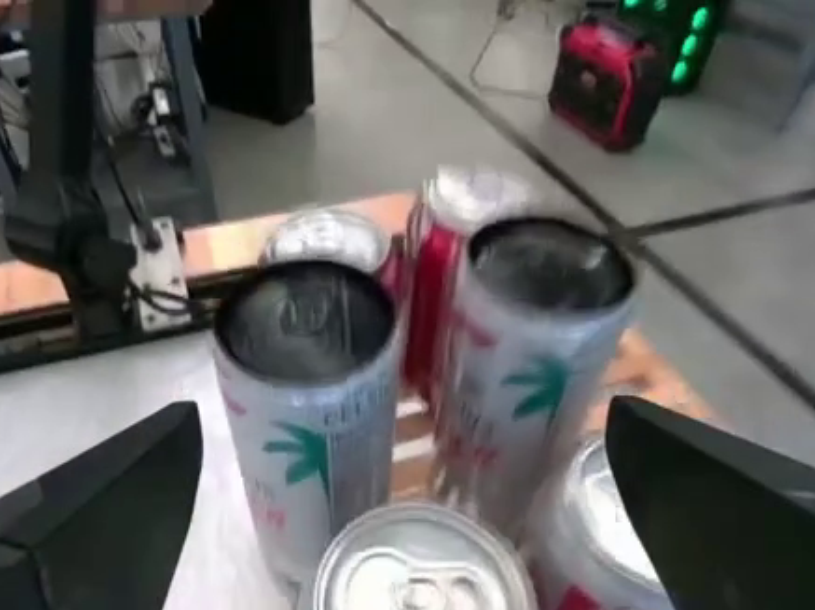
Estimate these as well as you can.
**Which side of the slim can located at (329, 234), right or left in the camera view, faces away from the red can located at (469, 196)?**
left

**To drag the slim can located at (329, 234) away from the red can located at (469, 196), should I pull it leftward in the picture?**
yes

